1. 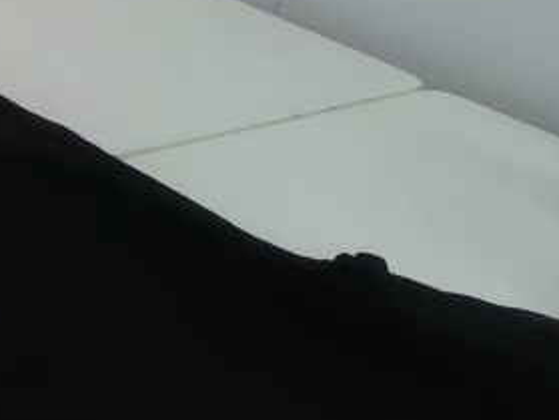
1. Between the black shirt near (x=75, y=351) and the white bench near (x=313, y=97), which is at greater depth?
the white bench
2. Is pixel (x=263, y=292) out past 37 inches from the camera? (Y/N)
N
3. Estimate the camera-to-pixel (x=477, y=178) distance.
around 30.9 inches
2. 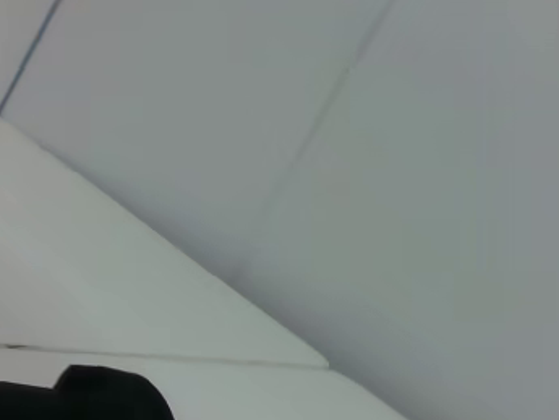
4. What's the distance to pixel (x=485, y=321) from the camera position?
around 37.1 inches
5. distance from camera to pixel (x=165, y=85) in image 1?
around 31.0 inches
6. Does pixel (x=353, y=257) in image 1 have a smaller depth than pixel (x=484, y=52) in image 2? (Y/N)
Y
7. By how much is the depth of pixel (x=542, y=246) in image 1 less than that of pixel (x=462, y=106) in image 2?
11.1 inches
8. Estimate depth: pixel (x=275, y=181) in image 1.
around 26.8 inches
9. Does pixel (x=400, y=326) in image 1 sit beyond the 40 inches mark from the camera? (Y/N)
N
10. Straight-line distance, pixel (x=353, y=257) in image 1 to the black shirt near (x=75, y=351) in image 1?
around 6.9 inches
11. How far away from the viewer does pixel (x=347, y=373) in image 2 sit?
around 39.3 inches
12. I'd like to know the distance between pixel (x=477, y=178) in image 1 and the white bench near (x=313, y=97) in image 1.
around 5.5 inches
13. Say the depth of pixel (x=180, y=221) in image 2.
around 43.5 inches
